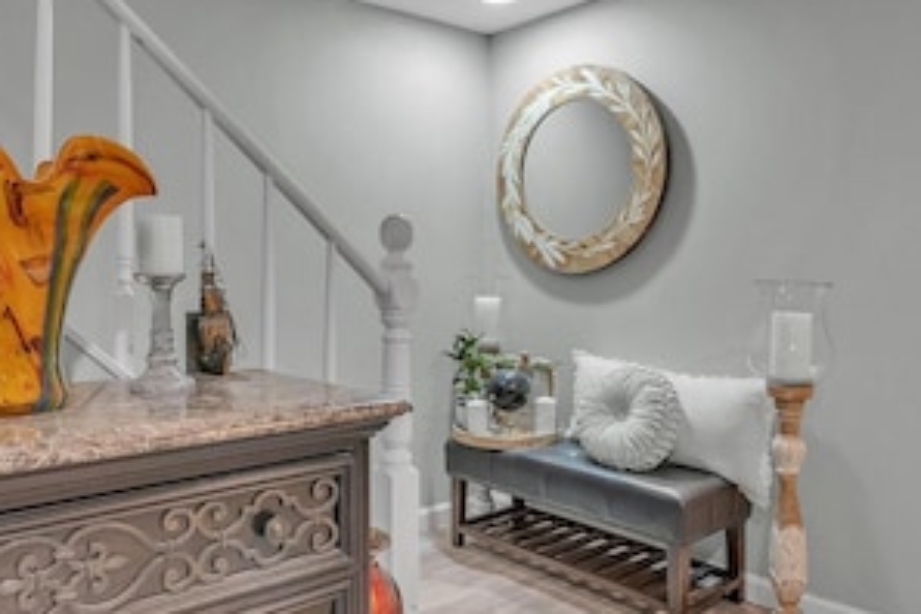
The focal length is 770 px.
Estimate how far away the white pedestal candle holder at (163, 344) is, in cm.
135.6
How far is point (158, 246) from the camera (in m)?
1.37
